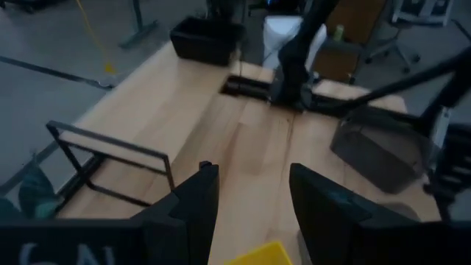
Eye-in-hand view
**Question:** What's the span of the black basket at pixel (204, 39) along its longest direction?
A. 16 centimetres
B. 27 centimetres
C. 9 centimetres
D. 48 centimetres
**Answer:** A

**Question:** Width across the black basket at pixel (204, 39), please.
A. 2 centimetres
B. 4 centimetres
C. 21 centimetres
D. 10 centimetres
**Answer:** D

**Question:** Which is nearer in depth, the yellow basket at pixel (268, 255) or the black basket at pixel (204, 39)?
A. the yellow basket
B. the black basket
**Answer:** A

